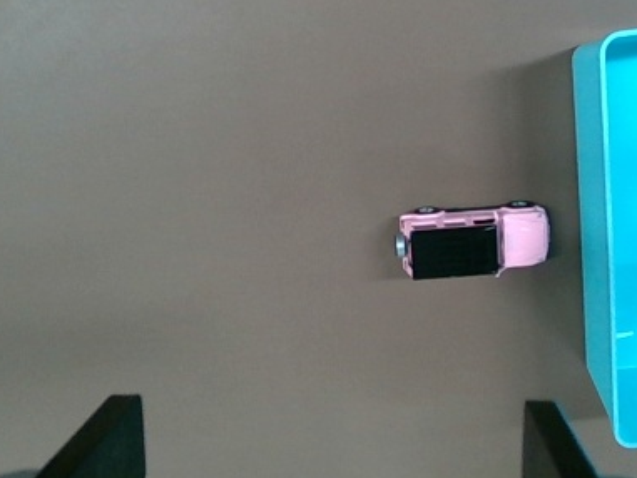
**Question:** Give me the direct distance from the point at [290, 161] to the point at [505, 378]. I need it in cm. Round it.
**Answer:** 28

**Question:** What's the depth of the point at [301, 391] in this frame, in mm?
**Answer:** 624

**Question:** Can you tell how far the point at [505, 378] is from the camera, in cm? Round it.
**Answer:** 60

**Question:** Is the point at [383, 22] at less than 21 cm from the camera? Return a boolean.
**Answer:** false

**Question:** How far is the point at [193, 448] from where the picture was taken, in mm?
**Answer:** 651

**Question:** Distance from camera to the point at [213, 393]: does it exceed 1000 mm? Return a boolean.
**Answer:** false

